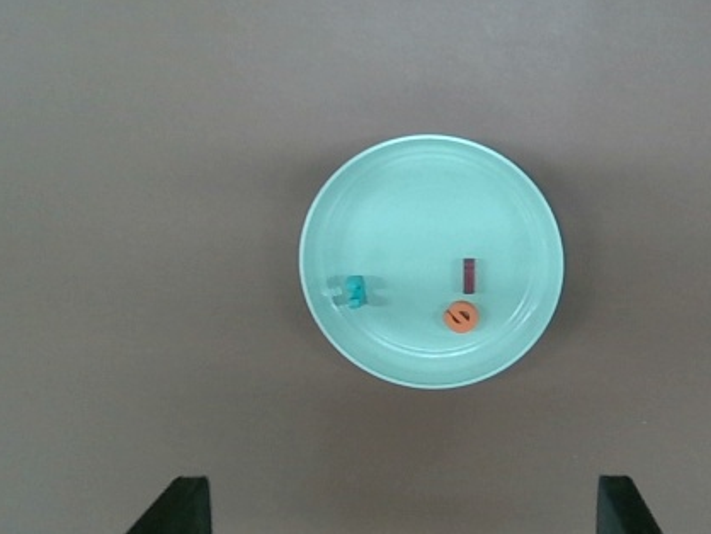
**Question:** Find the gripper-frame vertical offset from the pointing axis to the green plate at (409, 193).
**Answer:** 70 millimetres up

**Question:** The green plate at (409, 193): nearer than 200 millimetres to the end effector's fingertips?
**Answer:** no

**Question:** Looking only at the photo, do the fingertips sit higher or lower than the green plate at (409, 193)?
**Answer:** lower

